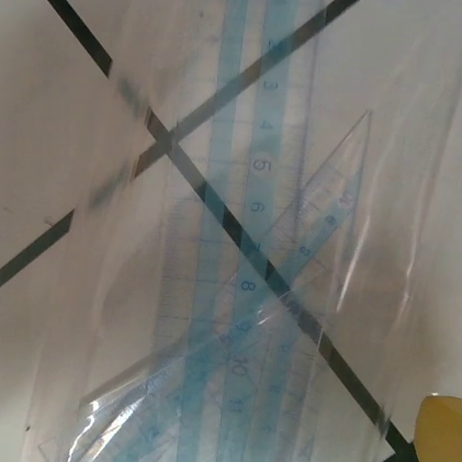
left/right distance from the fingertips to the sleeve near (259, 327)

The left-right offset of the sleeve near (259, 327) with respect to the end effector is 1.5 centimetres to the right.

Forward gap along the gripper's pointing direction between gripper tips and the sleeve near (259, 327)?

In the gripper's forward direction, the gap from the tips to the sleeve near (259, 327) measures 2.4 centimetres.

